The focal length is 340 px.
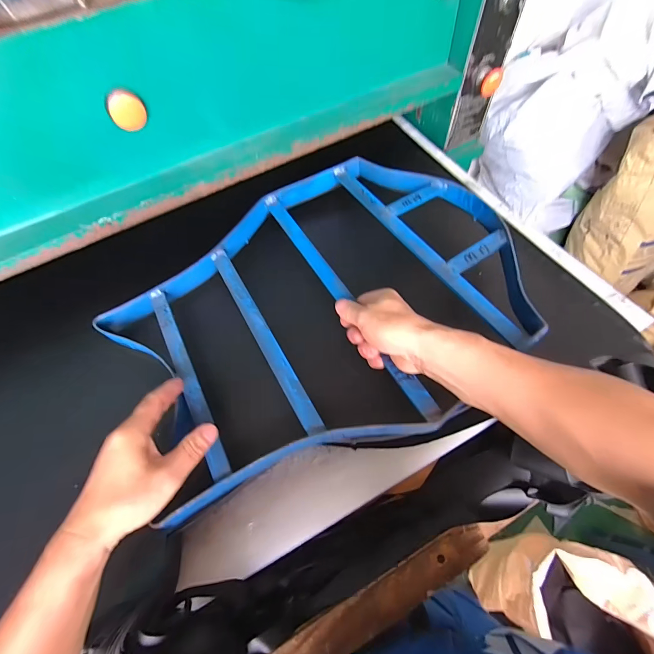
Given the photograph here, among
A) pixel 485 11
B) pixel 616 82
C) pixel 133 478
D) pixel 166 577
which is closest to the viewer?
pixel 133 478

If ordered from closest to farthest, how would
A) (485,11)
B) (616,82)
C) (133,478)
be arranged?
(133,478), (485,11), (616,82)

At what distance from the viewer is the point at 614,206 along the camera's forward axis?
1.17 meters

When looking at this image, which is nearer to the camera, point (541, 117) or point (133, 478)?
point (133, 478)

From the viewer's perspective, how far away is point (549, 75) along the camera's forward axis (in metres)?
1.10

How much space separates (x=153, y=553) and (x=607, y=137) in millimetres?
1757

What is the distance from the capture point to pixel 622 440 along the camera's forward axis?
0.24 meters

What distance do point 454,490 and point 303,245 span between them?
369 mm

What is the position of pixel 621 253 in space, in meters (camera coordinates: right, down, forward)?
(1.076, -0.269, 1.255)

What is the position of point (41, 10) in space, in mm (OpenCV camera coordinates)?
(-276, -306, 333)

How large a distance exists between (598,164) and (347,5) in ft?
4.85

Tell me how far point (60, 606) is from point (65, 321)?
633 mm

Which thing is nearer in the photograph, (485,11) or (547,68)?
(485,11)

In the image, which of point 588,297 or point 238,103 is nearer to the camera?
point 588,297

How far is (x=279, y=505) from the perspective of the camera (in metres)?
0.40

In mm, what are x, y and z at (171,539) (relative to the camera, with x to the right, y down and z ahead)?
(-161, 219, 355)

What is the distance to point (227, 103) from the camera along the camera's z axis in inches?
20.81

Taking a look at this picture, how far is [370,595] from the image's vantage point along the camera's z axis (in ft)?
1.15

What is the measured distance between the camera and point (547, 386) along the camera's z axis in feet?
0.89

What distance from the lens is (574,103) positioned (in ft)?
3.76

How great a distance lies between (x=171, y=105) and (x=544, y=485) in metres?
0.70

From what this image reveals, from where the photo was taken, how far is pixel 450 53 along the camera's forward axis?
57.3 cm

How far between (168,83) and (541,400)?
0.58 m
